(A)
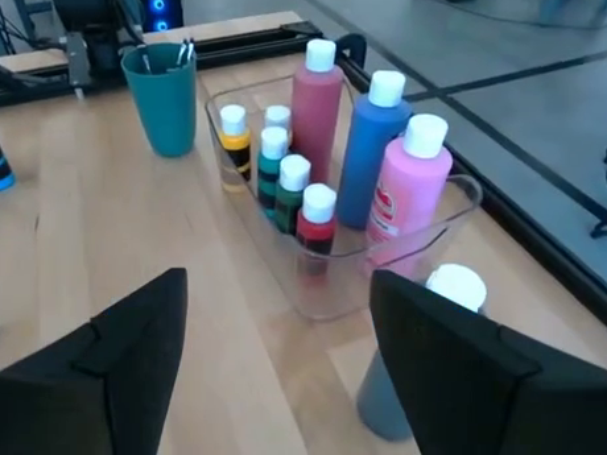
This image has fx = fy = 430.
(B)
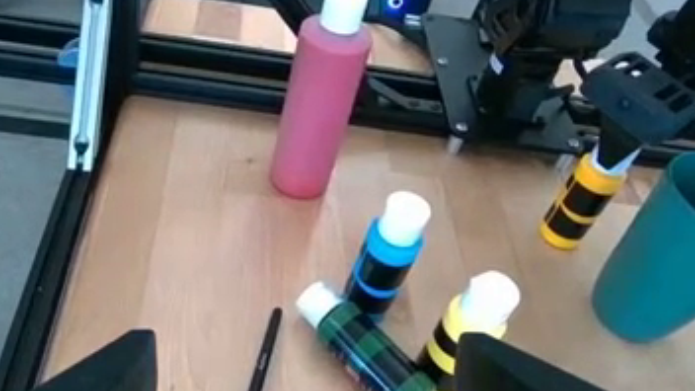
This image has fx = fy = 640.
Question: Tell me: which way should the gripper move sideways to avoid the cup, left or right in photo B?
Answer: left

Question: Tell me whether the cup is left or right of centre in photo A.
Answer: left

